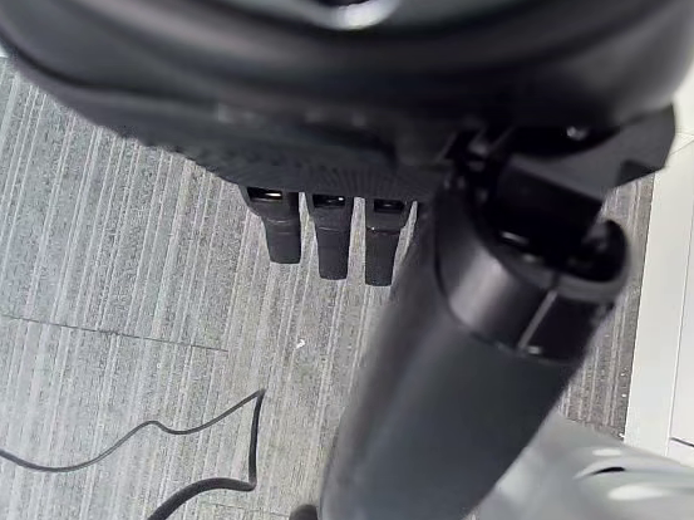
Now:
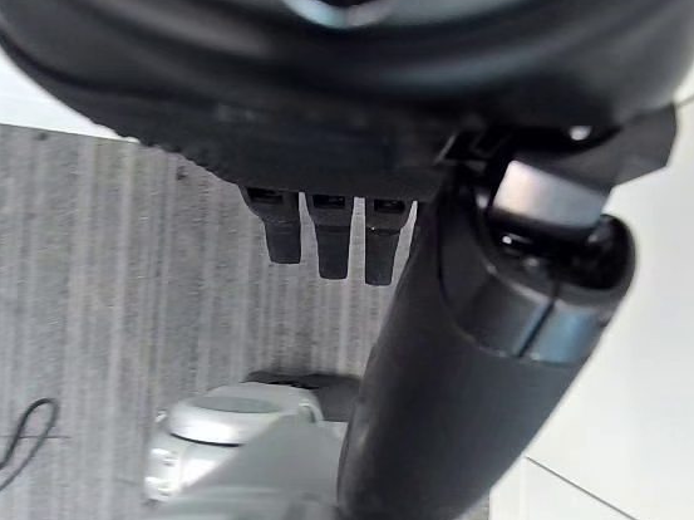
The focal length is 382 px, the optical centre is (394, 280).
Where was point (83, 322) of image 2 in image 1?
[250, 253]
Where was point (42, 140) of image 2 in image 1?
hidden
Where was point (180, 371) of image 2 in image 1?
[319, 306]
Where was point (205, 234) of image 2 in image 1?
hidden
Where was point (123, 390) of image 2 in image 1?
[273, 316]
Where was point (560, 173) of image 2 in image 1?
on the gripper
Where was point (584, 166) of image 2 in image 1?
on the gripper
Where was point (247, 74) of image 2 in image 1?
on the gripper
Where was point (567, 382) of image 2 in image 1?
on the gripper
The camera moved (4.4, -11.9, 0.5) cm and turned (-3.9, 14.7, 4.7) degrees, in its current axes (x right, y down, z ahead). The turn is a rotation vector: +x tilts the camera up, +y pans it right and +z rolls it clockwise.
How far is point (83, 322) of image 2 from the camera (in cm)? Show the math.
Same point in image 1: (250, 253)
Lens distortion: small
With the camera's turn undone = (250, 253) rotated by (3.9, -14.7, -4.7) degrees = (118, 239)
Shift in y = 239 − 322 = -83 px
Pixels from centre = 239 − 280 = -41 px
Depth = (focal length × move down − pixels from centre × move ahead) / shift = (382 × (-11.9) − (-41) × 0.5) / (-83) = (-4545.8 − (-20.5)) / (-83) = -4525.3 / (-83) = 54.5 cm
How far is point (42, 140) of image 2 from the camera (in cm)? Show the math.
Same point in image 1: hidden, so can't triangulate
Estimated depth ≈ 54.0 cm
